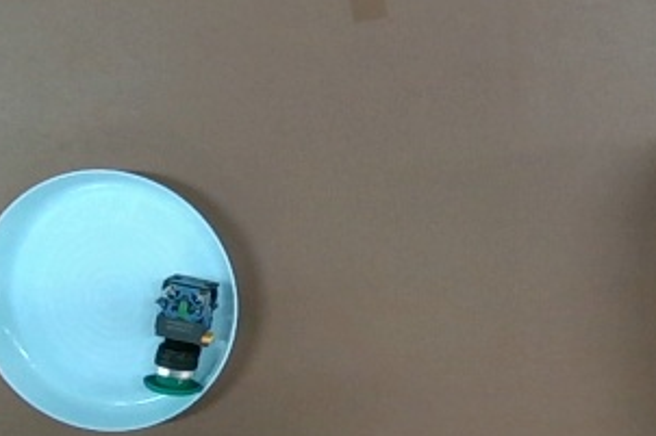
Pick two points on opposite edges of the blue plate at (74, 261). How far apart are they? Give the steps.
Physical size ≈ 18.4 cm
Edges: (106, 170), (106, 430)
Apparent size = 430 - 170 = 260 px
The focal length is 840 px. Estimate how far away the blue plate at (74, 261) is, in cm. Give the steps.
Distance = focal length · physical size / apparent size = 840 · 18.4 / 260 = 59.4 cm
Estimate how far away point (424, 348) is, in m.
0.595
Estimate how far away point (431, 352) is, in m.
0.595
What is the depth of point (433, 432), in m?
0.602
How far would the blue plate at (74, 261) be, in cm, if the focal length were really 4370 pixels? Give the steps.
Distance = focal length · physical size / apparent size = 4370 · 18.4 / 260 = 309.3 cm
